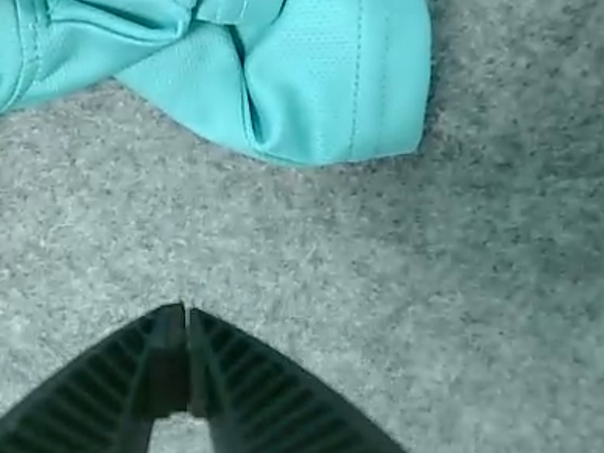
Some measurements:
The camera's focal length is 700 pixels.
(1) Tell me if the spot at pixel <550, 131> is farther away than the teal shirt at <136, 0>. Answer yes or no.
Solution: yes
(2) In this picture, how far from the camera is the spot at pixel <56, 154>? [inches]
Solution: about 8.0 in
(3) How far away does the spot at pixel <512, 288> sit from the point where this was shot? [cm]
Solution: about 20.2 cm
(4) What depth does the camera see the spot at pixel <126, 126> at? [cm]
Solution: about 20.0 cm
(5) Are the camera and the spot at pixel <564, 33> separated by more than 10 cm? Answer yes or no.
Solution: yes
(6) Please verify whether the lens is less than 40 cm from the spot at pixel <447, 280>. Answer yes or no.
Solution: yes
